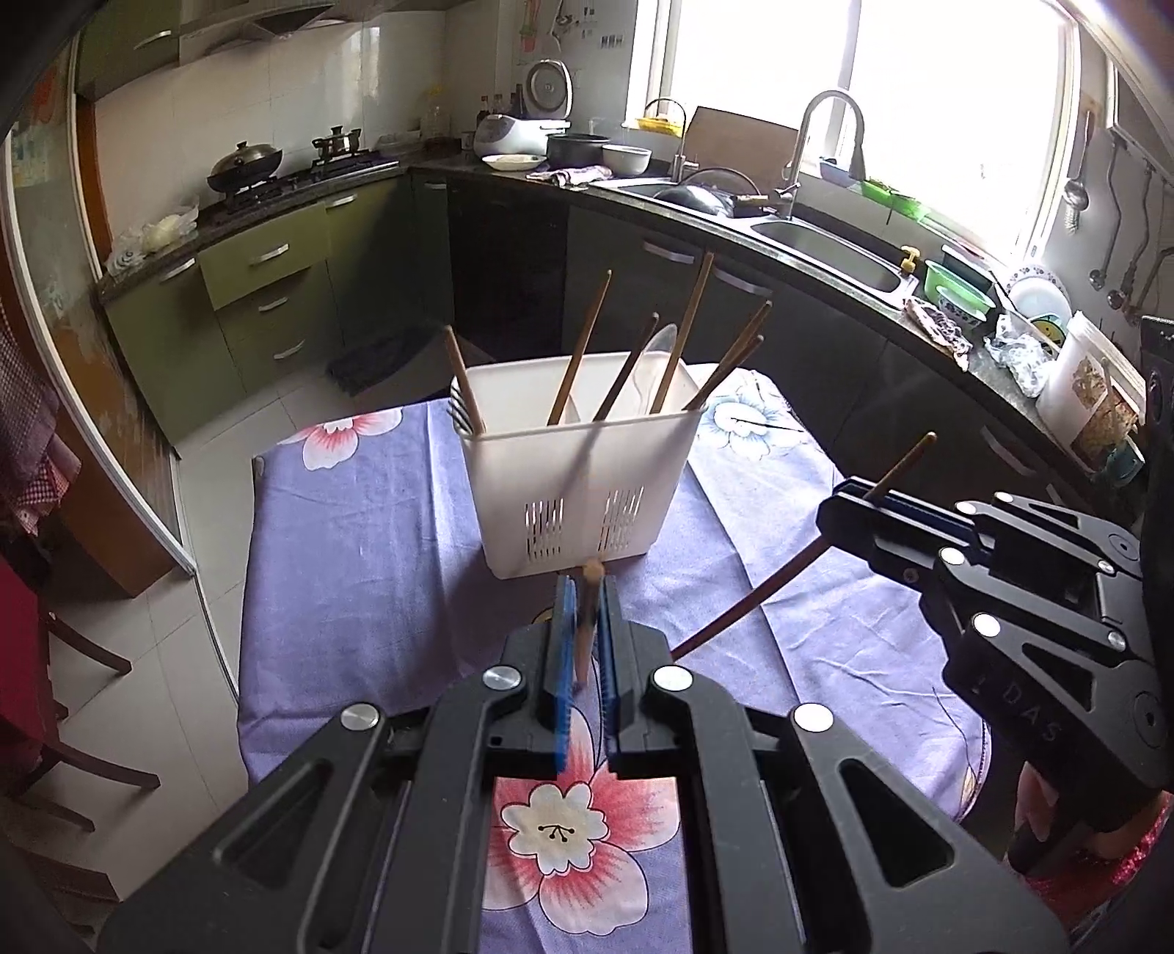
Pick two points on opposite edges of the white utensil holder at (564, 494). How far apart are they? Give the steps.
True size ~ 13.4 cm
Edges: (468, 476), (692, 442)
Apparent size = sqrt((692 - 468)**2 + (476 - 442)**2) = 227 px
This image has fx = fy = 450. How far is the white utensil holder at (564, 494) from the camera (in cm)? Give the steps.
Depth = focal length * true size / apparent size = 450 * 13.4 / 227 = 26.6 cm
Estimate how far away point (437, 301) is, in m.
1.727
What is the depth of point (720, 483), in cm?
43.1
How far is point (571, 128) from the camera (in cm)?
134.8
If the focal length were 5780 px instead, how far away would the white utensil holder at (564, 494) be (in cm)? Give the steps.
Depth = focal length * true size / apparent size = 5780 * 13.4 / 227 = 341.2 cm
